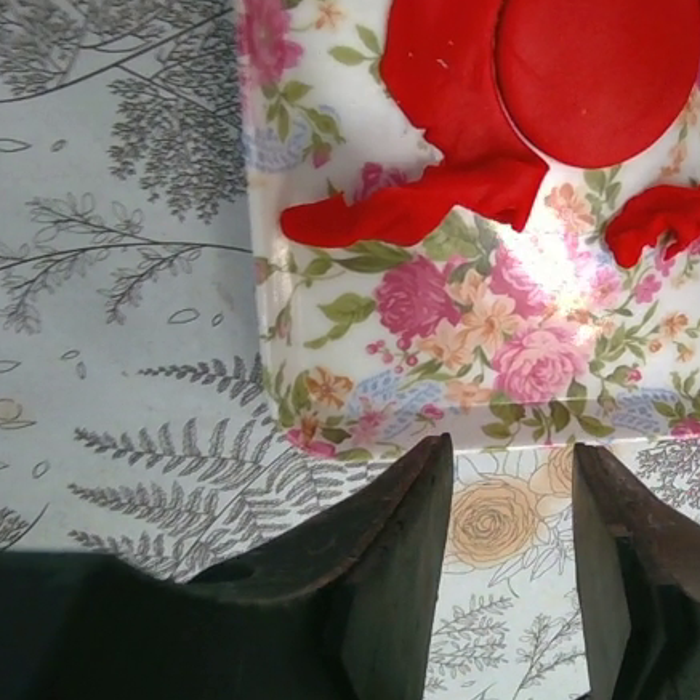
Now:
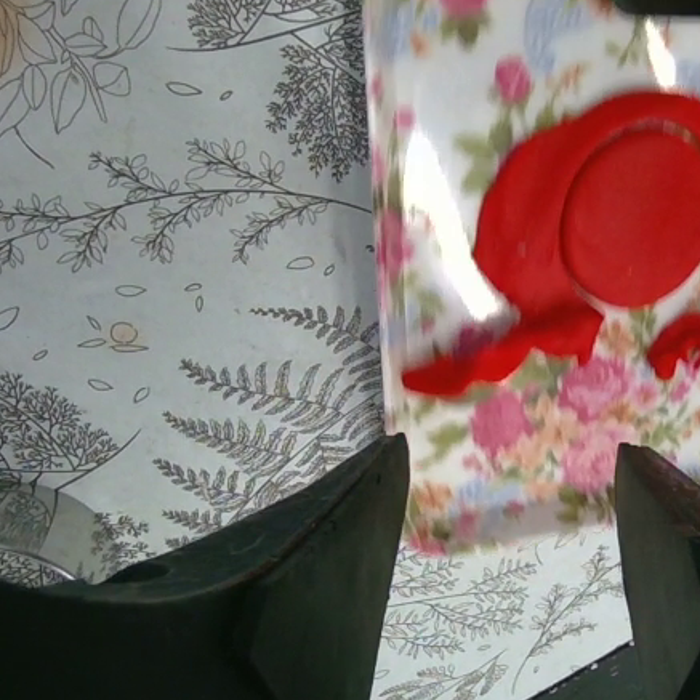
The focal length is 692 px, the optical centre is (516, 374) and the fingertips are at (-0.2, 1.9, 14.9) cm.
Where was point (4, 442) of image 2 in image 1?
out of view
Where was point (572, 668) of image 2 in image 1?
[571, 697]
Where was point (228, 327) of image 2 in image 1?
[118, 391]
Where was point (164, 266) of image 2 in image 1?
[33, 337]
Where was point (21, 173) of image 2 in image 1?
out of view
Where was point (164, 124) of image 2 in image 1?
out of view
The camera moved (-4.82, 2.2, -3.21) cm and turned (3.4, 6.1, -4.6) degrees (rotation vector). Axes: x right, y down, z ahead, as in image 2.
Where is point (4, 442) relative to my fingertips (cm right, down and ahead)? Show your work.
Match in image 1: out of view, so can't triangulate
Depth by eye ≈ 21.6 cm
Right of the camera ≈ -16.2 cm
Down from the camera ≈ 2.2 cm
Offset = (right, down, depth) - fingertips = (-16.2, 2.2, 21.6) - (-0.2, 1.9, 14.9) = (-16.0, 0.3, 6.7) cm
Between the fingers? no
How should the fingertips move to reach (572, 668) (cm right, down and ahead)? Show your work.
Match in image 1: (571, 697)
Lens distortion: small
Without the rotation = (571, 697) rotated by (-3.4, -6.1, 4.6) degrees = (469, 749)
Shift in x = 469 - 572 = -103 px
Pixels from centre = 469 - 516 = -47 px
Depth = (focal length × move right - pixels from centre × move ahead) / shift = (692 × (-4.82) - (-47) × (-3.21)) / (-103) = (-3335.44 - 150.87) / (-103) = -3486.31 / (-103) = 33.8 cm
Right of the camera = (x - centre x) × depth / focal length = (572 - 516) × 33.8 / 692 = 2.7 cm
Down from the camera = (y - centre y) × depth / focal length = (668 - 374) × 33.8 / 692 = 14.4 cm
Offset = (right, down, depth) - fingertips = (2.7, 14.4, 33.8) - (-0.2, 1.9, 14.9) = (2.9, 12.5, 18.9) cm
Between the fingers? no
